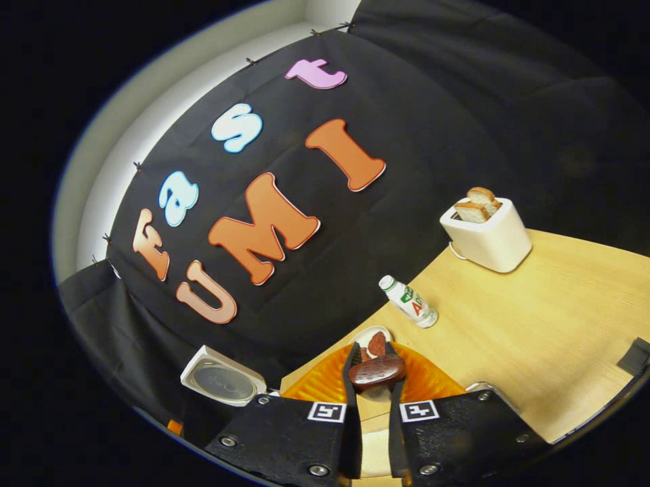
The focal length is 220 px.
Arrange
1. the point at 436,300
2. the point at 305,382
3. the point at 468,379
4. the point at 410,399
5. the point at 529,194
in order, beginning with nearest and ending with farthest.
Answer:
the point at 410,399, the point at 305,382, the point at 468,379, the point at 436,300, the point at 529,194

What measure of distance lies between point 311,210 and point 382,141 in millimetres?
402

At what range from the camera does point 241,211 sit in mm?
800

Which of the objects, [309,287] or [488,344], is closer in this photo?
[488,344]

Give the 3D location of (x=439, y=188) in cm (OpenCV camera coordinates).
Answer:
(44.1, -25.5, 74.7)

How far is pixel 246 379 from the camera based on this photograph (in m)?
0.495

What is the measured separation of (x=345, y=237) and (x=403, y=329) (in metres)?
0.426

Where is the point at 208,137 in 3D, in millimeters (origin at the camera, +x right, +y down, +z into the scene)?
(-538, -507, 737)

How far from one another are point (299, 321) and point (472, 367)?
74.8 centimetres

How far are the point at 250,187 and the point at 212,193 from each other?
0.181 metres

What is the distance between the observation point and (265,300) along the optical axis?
34.87 inches

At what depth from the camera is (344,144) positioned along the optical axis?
0.731m

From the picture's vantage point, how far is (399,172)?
2.439 ft

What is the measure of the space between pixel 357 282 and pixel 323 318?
0.244 meters

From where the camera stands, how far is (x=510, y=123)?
1.574 feet

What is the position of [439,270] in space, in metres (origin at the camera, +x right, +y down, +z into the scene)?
(0.369, 0.103, 0.634)

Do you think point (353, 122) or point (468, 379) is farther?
point (353, 122)

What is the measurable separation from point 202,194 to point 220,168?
0.473 ft

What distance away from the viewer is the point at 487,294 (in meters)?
0.382

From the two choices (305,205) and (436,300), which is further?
(305,205)

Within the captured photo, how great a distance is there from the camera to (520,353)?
0.203 m

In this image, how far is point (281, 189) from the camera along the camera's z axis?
77.7 centimetres

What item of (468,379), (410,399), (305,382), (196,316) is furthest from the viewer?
(196,316)
